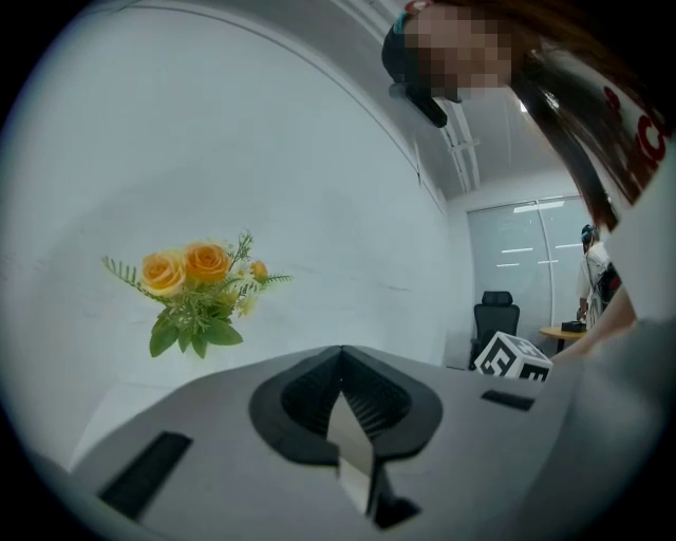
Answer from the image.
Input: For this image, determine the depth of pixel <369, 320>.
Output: 60.0 cm.
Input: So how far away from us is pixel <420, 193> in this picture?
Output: 108.7 cm.
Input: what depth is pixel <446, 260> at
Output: 152.7 cm.
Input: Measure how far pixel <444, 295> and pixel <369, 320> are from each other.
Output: 127.1 cm.
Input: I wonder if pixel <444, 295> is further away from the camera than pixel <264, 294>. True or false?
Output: True.
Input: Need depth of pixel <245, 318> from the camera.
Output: 31.3 cm.
